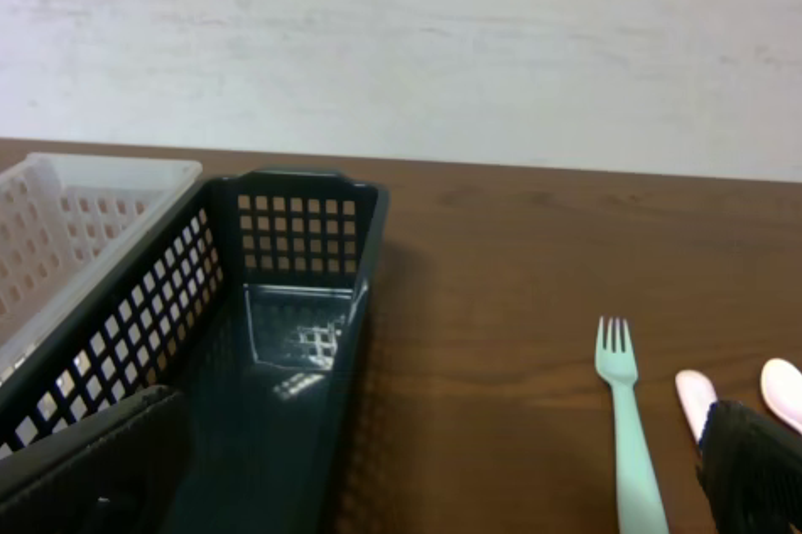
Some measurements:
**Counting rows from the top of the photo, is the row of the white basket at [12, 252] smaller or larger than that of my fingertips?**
smaller

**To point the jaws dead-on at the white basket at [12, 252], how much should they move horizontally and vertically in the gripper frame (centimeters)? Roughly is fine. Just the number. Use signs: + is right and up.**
(-27, -8)

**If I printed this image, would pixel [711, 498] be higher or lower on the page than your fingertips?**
lower

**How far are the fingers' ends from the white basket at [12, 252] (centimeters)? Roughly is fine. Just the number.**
37

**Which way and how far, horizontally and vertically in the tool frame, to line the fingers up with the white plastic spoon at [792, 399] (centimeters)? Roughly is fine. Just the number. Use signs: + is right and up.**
(20, -15)

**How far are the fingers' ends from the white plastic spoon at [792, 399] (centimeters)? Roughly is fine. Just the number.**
31

